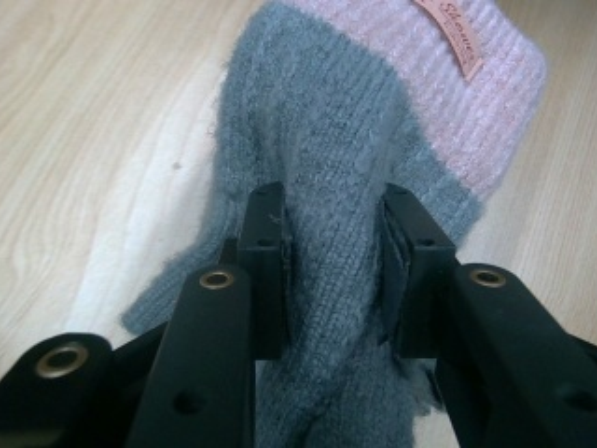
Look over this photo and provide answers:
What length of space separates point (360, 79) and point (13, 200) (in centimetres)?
19.8

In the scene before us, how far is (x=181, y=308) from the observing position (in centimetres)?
6.8

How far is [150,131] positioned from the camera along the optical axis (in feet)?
0.730

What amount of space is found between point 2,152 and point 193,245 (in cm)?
11.9

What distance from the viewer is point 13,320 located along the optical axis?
19.2 cm

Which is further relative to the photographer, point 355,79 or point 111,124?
point 111,124

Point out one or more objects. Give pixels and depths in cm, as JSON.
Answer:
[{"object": "pink cuff", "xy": [456, 103], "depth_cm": 12.0}]

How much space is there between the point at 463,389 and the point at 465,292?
0.016 metres

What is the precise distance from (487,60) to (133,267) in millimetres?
175

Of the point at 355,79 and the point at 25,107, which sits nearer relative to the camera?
the point at 355,79

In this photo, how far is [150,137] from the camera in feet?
0.726

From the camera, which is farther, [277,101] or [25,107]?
[25,107]

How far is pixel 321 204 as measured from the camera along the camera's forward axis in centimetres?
9.6

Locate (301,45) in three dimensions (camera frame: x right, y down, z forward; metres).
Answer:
(0.001, -0.050, 0.113)

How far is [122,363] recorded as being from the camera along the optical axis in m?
0.066

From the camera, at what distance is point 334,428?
95mm

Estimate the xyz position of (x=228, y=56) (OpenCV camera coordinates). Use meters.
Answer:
(-0.041, -0.098, 0.237)

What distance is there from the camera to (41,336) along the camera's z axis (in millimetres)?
190
